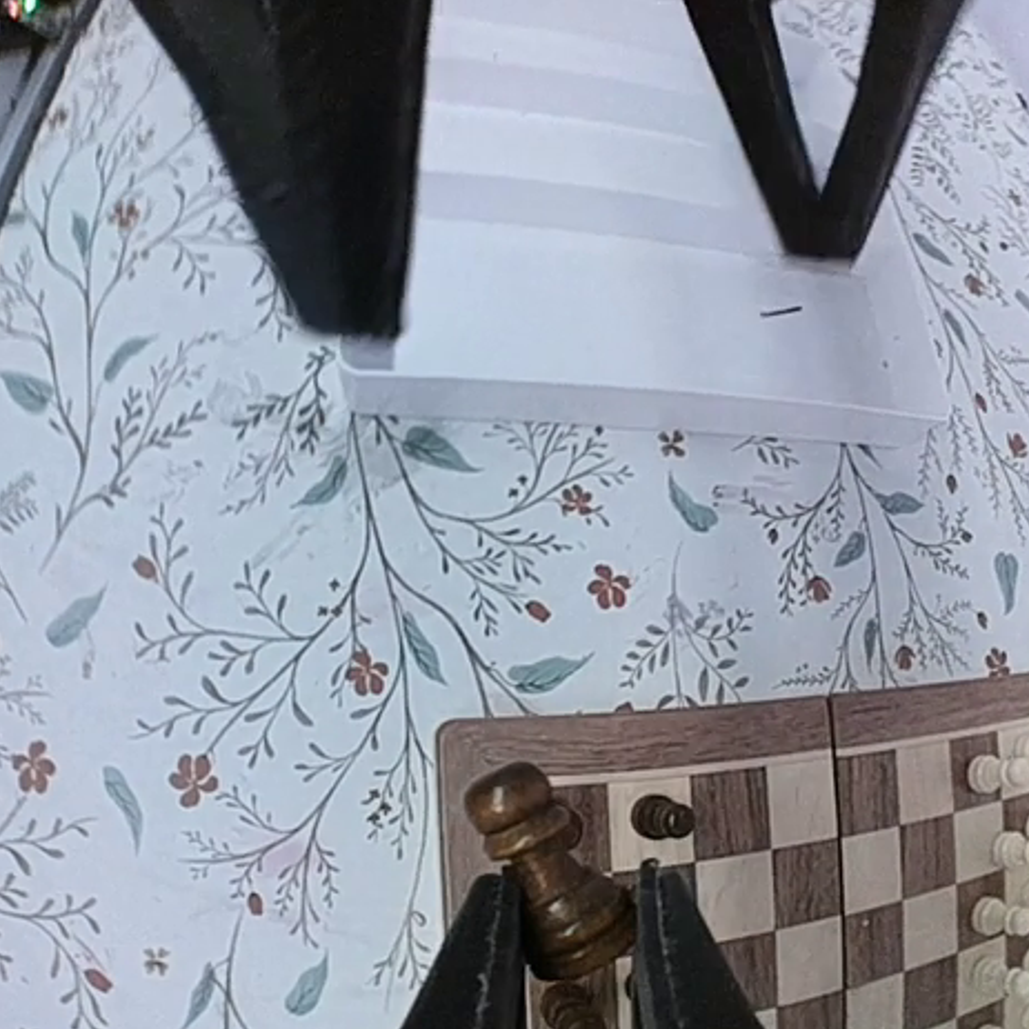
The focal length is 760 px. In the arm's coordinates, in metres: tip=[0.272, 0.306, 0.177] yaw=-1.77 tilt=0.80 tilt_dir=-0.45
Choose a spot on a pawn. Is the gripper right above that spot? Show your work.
Pawn: pixel (576, 910)
Where the gripper would land: (468, 825)
Offset right in the image ≈ -0.002 m
Offset up in the image ≈ 0.001 m
Image right, in the arm's axes = (cos(yaw), sin(yaw)) = (cos(-1.77), sin(-1.77)) = (-0.198, -0.980)
Image up, in the arm's axes = (-sin(yaw), cos(yaw)) = (0.980, -0.198)
Move = offset right × image right + offset up × image up = -0.002 × (-0.198, -0.980) + 0.001 × (0.980, -0.198) = (0.001, 0.002) m
New position = tip + move = (0.272, 0.306) + (0.001, 0.002) = (0.273, 0.308) m
Distance to move = √(0.001² + 0.002²) = 0.002 m
Lined up (within 0.02 m)? 0.002 < 0.02, so yes
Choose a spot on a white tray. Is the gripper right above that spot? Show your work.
White tray: pixel (601, 276)
Where the gripper would land: (468, 825)
Offset right in the image ≈ 0.058 m
Offset up in the image ≈ 0.226 m
Image right, in the arm's axes = (cos(yaw), sin(yaw)) = (cos(-1.77), sin(-1.77)) = (-0.198, -0.980)
Image up, in the arm's axes = (-sin(yaw), cos(yaw)) = (0.980, -0.198)
Move = offset right × image right + offset up × image up = 0.058 × (-0.198, -0.980) + 0.226 × (0.980, -0.198) = (0.210, -0.102) m
New position = tip + move = (0.272, 0.306) + (0.210, -0.102) = (0.482, 0.204) m
Distance to move = √(0.210² + (-0.102)²) = 0.233 m
Lined up (within 0.02 m)? 0.233 ≥ 0.02, so no
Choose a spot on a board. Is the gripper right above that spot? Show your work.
Board: pixel (838, 865)
Where the gripper would land: (468, 825)
Offset right in the image ≈ 0.135 m
Offset up in the image ≈ -0.026 m
Image right, in the arm's axes = (cos(yaw), sin(yaw)) = (cos(-1.77), sin(-1.77)) = (-0.198, -0.980)
Image up, in the arm's axes = (-sin(yaw), cos(yaw)) = (0.980, -0.198)
Move = offset right × image right + offset up × image up = 0.135 × (-0.198, -0.980) + (-0.026) × (0.980, -0.198) = (-0.052, -0.127) m
New position = tip + move = (0.272, 0.306) + (-0.052, -0.127) = (0.220, 0.179) m
Distance to move = √((-0.052)² + (-0.127)²) = 0.137 m
Lined up (within 0.02 m)? 0.137 ≥ 0.02, so no
